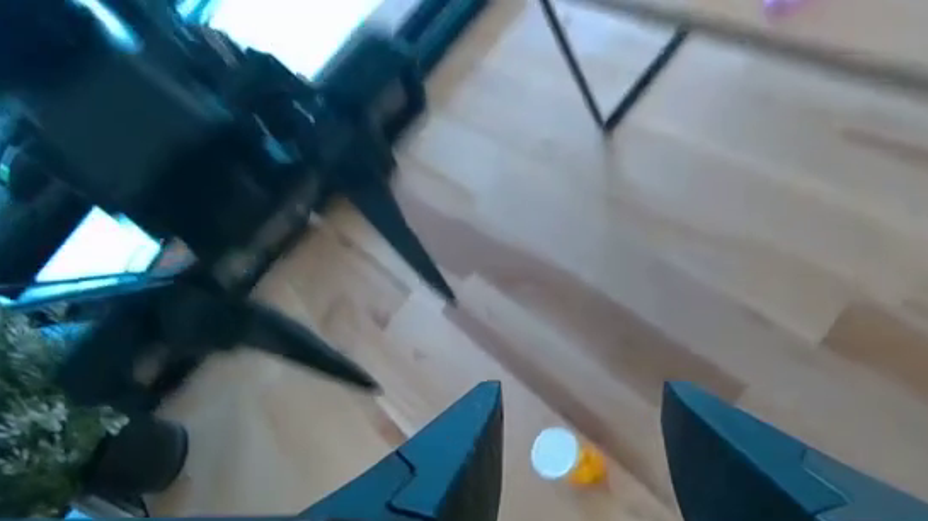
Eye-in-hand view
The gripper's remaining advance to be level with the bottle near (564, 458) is 0.180 meters.
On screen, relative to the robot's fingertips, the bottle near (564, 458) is lower.
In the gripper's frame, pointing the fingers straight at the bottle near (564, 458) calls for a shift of 0.004 meters right and 0.144 meters down.
